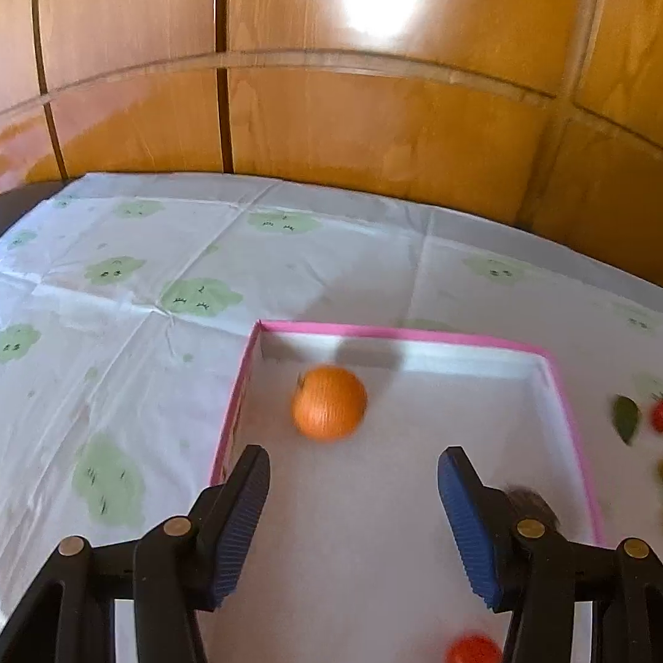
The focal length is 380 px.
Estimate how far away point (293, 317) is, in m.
0.265
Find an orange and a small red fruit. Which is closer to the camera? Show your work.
Orange: at (328, 402), depth: about 18.5 cm
Small red fruit: at (472, 662), depth: about 11.2 cm
Compare the depths: 11.2 < 18.5
Closer: small red fruit
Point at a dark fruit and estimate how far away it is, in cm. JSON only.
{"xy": [533, 502], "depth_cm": 15.8}
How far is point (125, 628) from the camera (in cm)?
12.4
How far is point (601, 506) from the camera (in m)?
0.188
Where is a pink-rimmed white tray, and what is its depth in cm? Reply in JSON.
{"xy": [399, 337], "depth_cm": 22.5}
